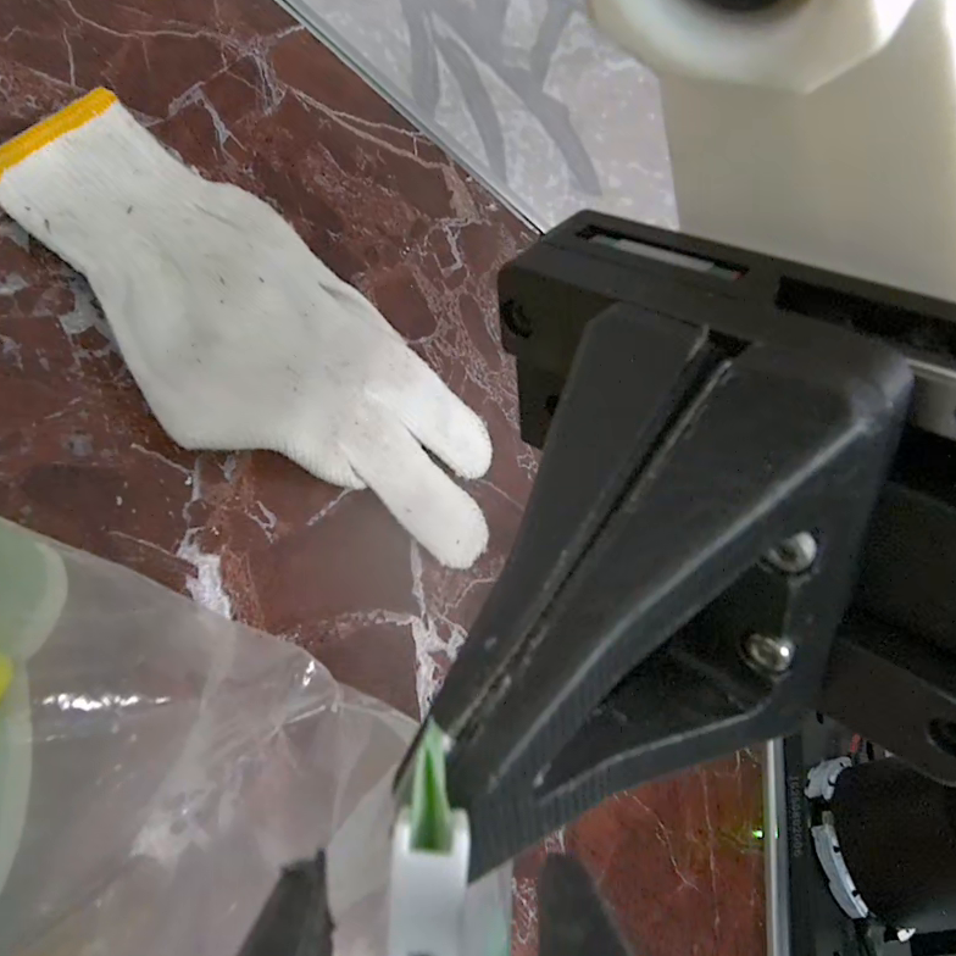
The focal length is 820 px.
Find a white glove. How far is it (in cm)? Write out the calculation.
Position in the image: (259, 340)
Endpoints: (25, 131), (471, 565)
Apparent size = √((471 - 25)² + (565 - 131)²) = 622 px
True size ≈ 21.3 cm
Distance from the camera = focal length × true size / apparent size = 820 × 21.3 / 622 = 28.1 cm
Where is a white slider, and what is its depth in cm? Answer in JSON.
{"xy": [429, 883], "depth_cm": 9.4}
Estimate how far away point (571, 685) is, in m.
0.103
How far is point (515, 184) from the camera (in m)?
0.549
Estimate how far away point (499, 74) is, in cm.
50.7
